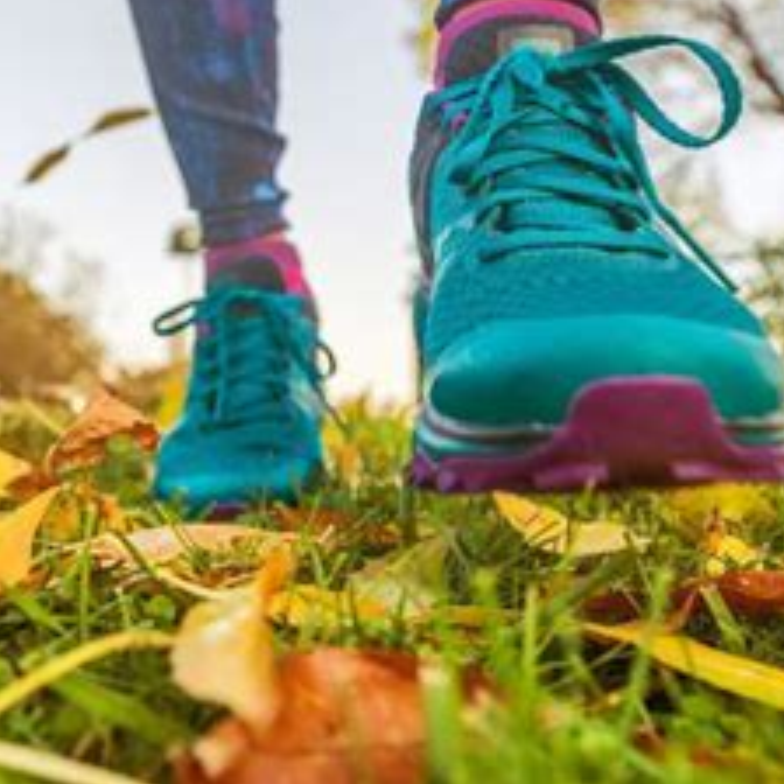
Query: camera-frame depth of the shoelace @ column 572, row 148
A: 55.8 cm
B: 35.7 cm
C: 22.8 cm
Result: A: 55.8 cm
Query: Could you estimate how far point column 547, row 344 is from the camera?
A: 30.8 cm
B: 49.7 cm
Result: B: 49.7 cm
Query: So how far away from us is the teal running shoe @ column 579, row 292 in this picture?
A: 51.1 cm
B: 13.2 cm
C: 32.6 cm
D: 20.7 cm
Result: A: 51.1 cm
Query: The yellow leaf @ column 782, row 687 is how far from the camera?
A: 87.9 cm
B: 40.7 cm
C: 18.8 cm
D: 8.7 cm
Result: B: 40.7 cm
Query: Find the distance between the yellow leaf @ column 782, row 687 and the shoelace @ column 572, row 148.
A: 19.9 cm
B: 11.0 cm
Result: A: 19.9 cm
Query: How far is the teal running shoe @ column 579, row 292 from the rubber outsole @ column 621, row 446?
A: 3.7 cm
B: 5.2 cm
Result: B: 5.2 cm
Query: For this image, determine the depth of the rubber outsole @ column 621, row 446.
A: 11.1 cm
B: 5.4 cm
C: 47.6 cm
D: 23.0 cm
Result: C: 47.6 cm
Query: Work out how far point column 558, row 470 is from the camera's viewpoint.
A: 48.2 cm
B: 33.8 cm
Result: A: 48.2 cm
